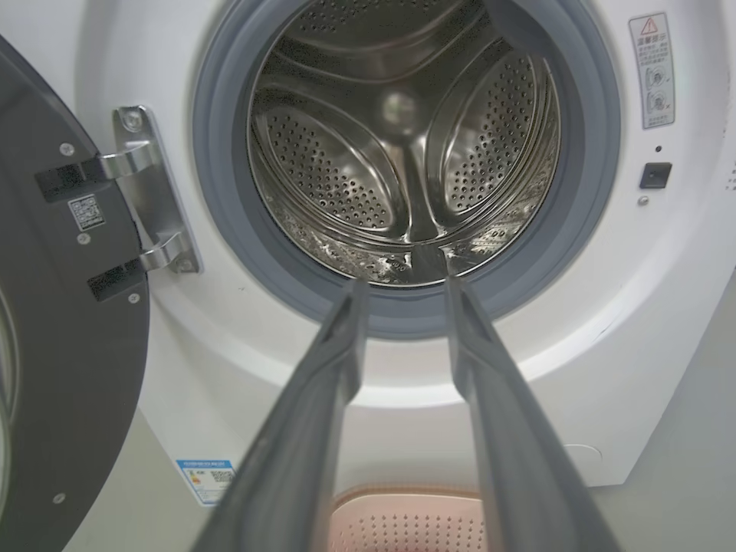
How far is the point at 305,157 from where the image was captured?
71.8 centimetres

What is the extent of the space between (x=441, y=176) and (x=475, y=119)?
12.2cm

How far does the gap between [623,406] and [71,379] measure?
1.747 ft

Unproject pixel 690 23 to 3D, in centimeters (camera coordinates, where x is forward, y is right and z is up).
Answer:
(22.4, 22.4, 17.8)

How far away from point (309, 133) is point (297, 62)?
0.380 ft

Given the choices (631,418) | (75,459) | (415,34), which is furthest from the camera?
(415,34)

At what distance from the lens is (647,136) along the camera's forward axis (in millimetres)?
271

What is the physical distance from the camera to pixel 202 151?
307mm

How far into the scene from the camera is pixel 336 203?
759 millimetres

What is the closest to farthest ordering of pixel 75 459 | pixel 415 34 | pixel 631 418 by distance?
1. pixel 75 459
2. pixel 631 418
3. pixel 415 34

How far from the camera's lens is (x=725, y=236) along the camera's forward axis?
28.8 centimetres

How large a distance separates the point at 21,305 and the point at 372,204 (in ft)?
1.90

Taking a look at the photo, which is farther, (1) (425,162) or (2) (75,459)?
(1) (425,162)

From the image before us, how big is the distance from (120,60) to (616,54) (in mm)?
356

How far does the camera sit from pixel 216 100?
28.6 cm

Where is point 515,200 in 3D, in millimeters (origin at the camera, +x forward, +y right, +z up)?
(690, 282, 145)

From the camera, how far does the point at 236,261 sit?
0.36 metres

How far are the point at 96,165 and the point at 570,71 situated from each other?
1.126 feet

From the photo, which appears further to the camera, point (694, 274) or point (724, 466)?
point (724, 466)

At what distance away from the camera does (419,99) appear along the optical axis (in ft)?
2.13

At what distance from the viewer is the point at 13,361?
0.25 m

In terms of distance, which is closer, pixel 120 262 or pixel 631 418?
pixel 120 262

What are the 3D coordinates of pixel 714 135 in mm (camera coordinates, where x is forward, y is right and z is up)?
(252, 268, 110)
